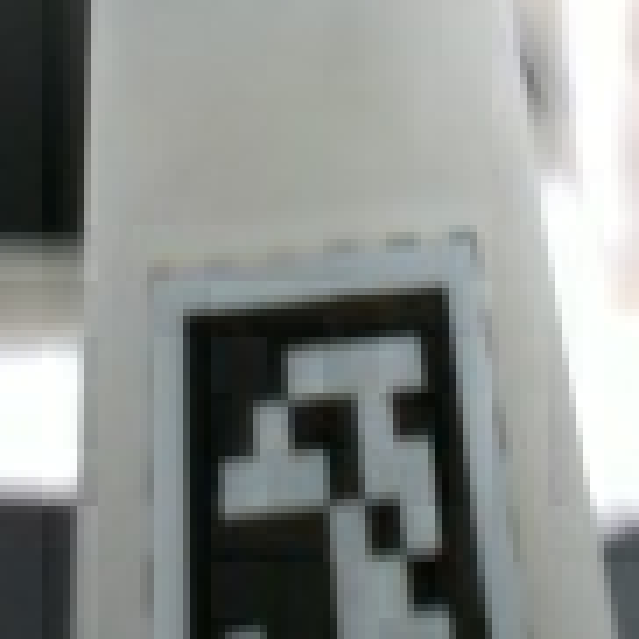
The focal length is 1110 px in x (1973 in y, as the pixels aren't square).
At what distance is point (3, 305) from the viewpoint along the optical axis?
234 millimetres

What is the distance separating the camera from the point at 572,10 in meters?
0.24

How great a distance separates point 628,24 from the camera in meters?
0.24

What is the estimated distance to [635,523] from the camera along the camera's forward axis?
0.927 ft

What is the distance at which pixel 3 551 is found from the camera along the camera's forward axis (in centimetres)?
26.9

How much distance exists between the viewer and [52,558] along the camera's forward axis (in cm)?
27.0
